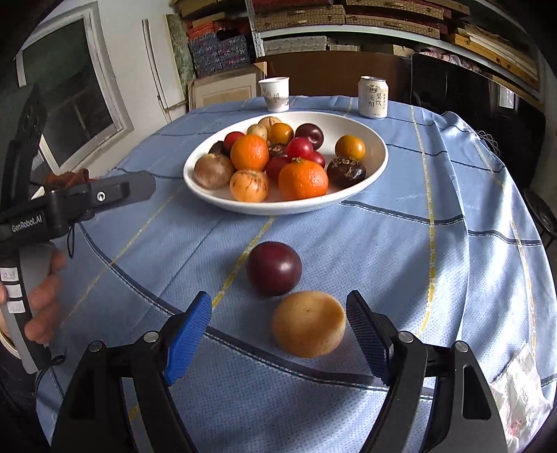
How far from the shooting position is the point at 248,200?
197 millimetres

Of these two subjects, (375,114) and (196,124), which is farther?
(196,124)

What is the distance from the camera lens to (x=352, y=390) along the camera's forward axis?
9.1 centimetres

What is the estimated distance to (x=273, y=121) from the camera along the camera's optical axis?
29.6 cm

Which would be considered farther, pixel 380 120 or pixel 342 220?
pixel 380 120

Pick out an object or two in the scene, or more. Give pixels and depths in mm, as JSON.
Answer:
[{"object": "bowl", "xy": [377, 155], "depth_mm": 218}, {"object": "bench", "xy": [400, 251], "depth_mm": 166}]

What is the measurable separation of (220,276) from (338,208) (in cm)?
13.0

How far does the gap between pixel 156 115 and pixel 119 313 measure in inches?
61.92

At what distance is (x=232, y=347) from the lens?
0.437ft

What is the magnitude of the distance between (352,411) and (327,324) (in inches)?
2.16

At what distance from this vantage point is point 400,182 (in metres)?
0.225

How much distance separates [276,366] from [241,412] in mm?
40

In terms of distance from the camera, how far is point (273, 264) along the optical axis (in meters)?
0.141

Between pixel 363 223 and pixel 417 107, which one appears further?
pixel 417 107

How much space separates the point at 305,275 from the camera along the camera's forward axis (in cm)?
16.7

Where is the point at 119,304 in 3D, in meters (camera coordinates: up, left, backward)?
(-0.067, 0.161, -0.163)

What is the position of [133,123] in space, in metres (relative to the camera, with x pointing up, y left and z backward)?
(0.770, 0.985, -1.039)

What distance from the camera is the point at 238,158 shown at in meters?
0.213
